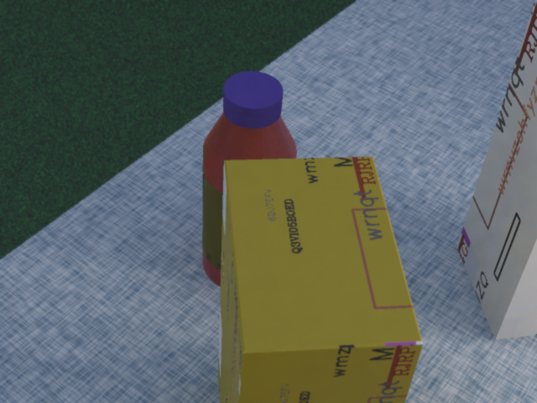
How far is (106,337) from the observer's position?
0.49 metres

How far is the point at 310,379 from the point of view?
0.31 m

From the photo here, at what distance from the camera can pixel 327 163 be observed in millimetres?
364

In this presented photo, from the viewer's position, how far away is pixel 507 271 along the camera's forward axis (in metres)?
0.48

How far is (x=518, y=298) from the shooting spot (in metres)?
0.48

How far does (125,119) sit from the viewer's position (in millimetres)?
1946

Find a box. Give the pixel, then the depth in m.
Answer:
(312, 286), 0.318 m

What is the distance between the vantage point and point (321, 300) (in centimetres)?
31.4

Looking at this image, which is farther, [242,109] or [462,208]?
[462,208]

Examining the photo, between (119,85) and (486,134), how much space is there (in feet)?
4.93

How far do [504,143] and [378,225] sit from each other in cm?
15.8

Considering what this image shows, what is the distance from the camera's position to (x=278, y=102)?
436 millimetres

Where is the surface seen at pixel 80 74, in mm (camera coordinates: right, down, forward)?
(-440, -297, 2050)

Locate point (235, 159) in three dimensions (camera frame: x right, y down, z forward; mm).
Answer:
(-17, -22, 448)

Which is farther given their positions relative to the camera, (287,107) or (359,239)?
(287,107)

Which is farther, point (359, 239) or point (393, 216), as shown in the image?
point (393, 216)

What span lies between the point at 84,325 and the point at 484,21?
43.1cm

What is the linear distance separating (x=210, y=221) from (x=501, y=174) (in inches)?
6.35
